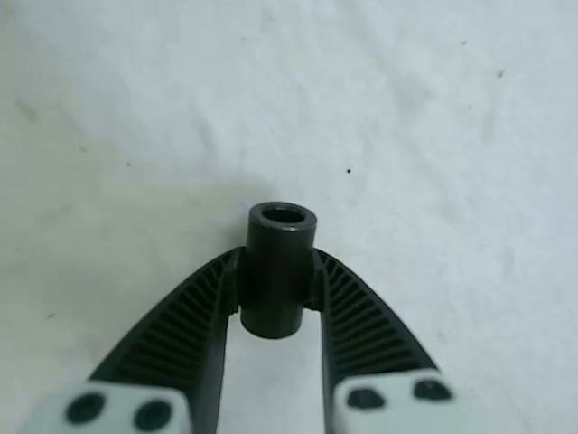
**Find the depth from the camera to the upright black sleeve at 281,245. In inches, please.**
Roughly 4.4 in

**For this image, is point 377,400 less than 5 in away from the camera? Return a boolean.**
True

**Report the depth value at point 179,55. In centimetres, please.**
Roughly 11.9 cm

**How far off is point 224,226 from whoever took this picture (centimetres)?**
Roughly 12.9 cm

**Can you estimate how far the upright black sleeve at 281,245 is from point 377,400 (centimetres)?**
Roughly 4.8 cm

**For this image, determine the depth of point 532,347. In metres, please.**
Roughly 0.139 m

